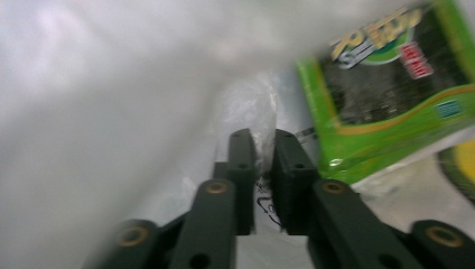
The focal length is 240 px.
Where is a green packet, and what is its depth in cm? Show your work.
Position in the image: (390, 86)
Opposite edges: (359, 28), (418, 150)
Span in pixels = sqrt((418 - 359)^2 + (150 - 28)^2) = 136 px
True span ≈ 7.1 cm
Depth = focal length * true span / span in pixels = 240 * 7.1 / 136 = 12.5 cm
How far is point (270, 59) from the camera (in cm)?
14.8
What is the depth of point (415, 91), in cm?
12.3
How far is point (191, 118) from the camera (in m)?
0.136
